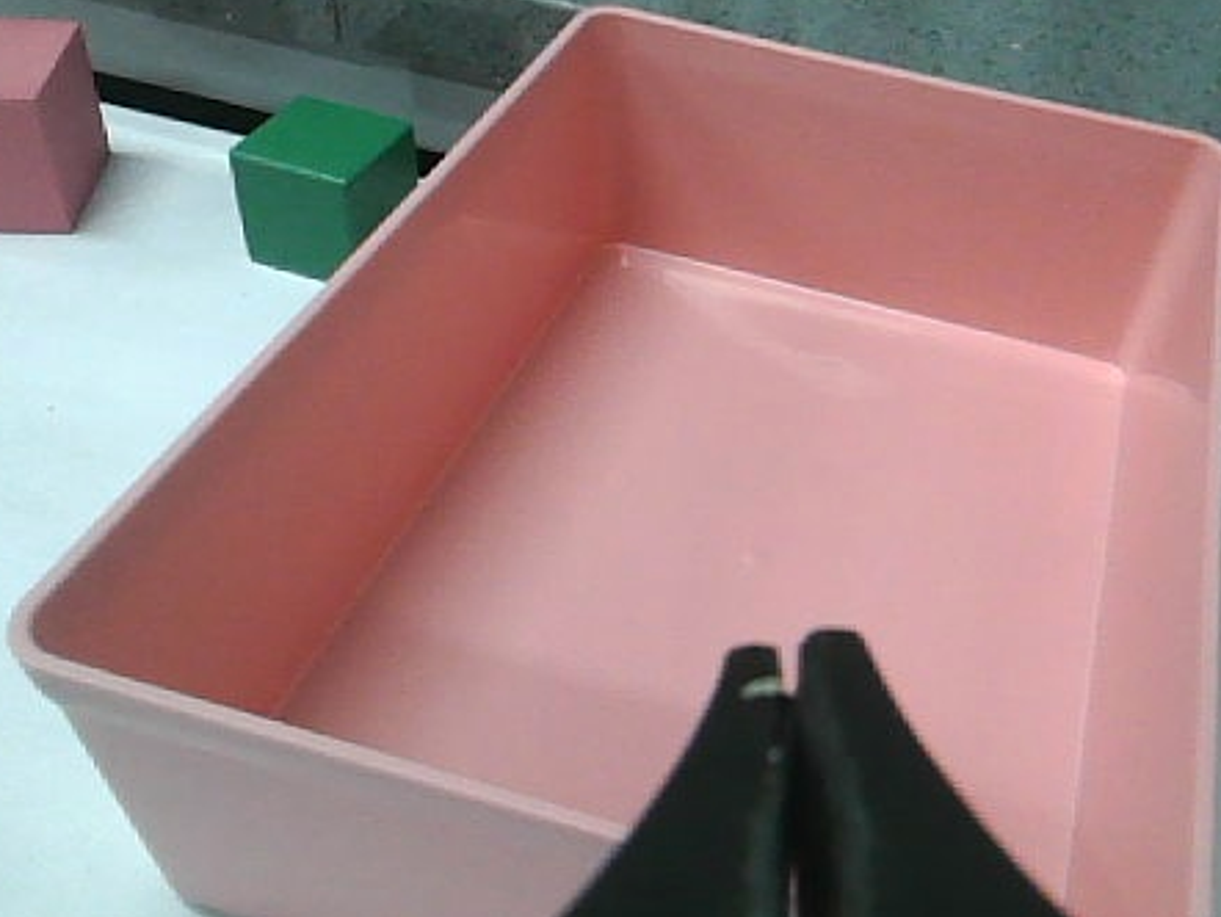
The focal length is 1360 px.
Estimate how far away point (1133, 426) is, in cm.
48.1
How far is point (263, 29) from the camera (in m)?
0.559
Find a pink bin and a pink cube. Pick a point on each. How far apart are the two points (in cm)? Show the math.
Pink bin: pixel (752, 341), depth ≈ 52.1 cm
Pink cube: pixel (9, 128), depth ≈ 49.8 cm
Gap in the image plane ≈ 27.9 cm
Depth gap = 52.1 − 49.8 = 2.3 cm
Straight-line distance = √(gap in the image plane² + depth gap²) = √(27.9² + 2.3²) = 28.0 cm
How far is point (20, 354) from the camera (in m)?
0.476
